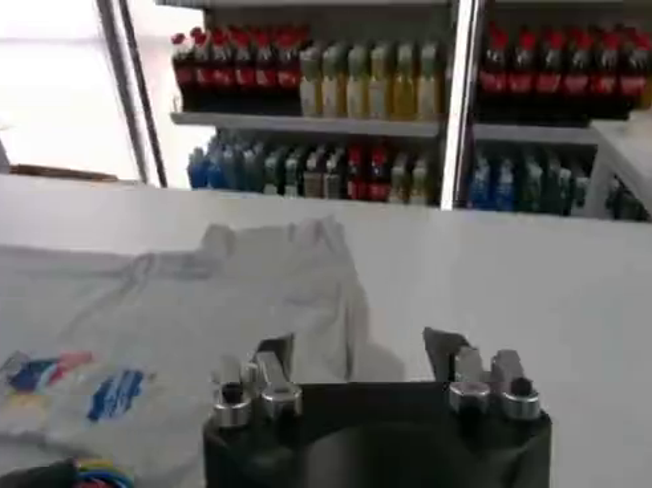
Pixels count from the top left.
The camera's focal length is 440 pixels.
distance from camera to point (65, 235)? Answer: 60.9 cm
the depth at point (217, 166)? Answer: 155.4 cm
Compute the depth of point (395, 142) in camera coordinates. Answer: 152.2 cm
What's the depth to point (578, 308)? Answer: 42.2 cm
